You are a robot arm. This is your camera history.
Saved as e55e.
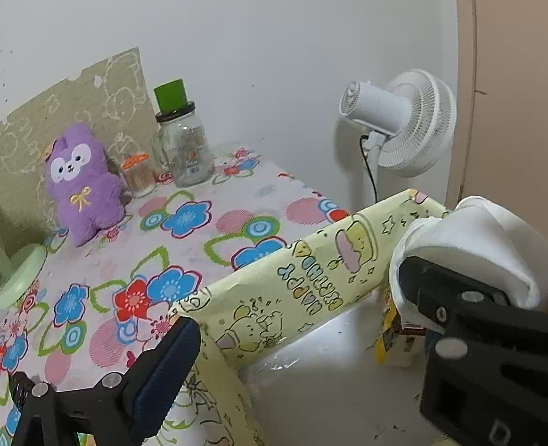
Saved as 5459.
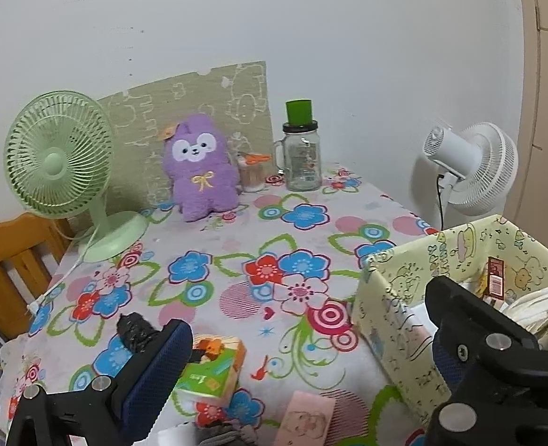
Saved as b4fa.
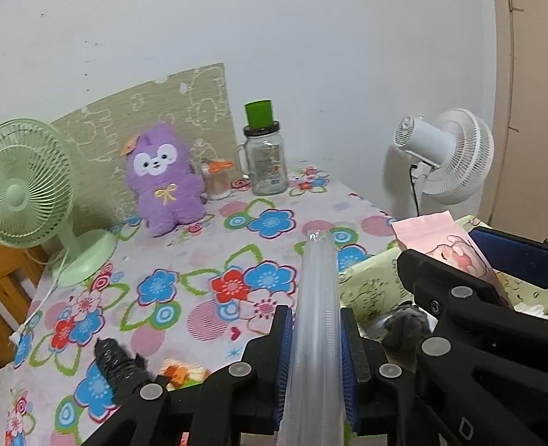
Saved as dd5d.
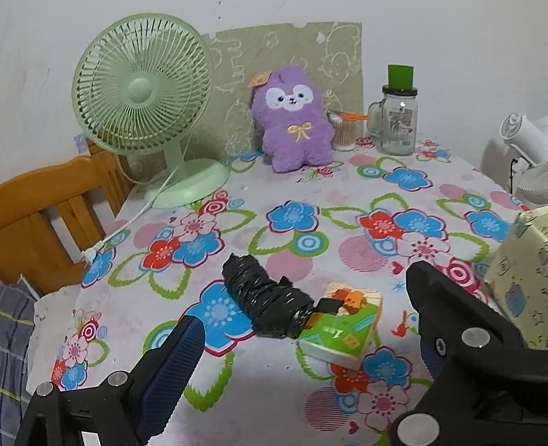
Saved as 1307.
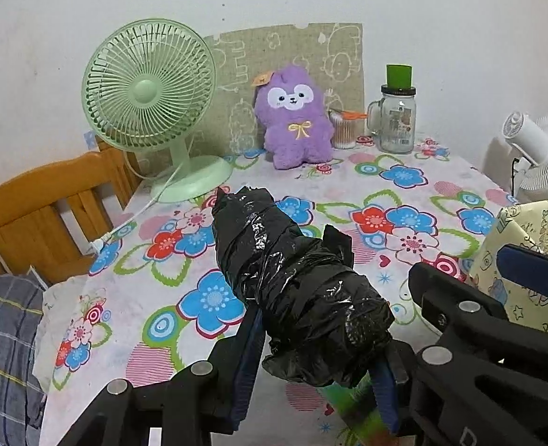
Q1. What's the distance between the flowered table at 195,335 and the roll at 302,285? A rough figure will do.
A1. The distance is about 21 cm.

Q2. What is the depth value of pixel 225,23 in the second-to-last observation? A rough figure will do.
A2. I'd estimate 48 cm.

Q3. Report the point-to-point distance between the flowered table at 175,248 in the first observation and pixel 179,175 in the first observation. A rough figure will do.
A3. My estimate is 18 cm.

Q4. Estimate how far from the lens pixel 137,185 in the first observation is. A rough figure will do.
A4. Roughly 51 cm from the viewpoint.

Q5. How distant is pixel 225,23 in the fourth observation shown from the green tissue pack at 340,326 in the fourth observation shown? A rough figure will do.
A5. My estimate is 58 cm.

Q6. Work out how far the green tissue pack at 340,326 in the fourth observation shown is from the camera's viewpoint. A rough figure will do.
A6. I'd estimate 22 cm.

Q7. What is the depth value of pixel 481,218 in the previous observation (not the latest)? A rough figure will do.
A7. Depth: 34 cm.

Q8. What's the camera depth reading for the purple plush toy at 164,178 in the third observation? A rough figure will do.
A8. 52 cm.

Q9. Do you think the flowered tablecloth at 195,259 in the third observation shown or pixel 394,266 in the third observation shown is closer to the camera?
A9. Pixel 394,266 in the third observation shown sits closer.

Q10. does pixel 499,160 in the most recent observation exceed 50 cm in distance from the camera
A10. yes

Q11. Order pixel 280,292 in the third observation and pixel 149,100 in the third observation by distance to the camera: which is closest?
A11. Pixel 280,292 in the third observation is closest.

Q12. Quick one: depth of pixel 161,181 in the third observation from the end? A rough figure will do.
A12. Maybe 52 cm.

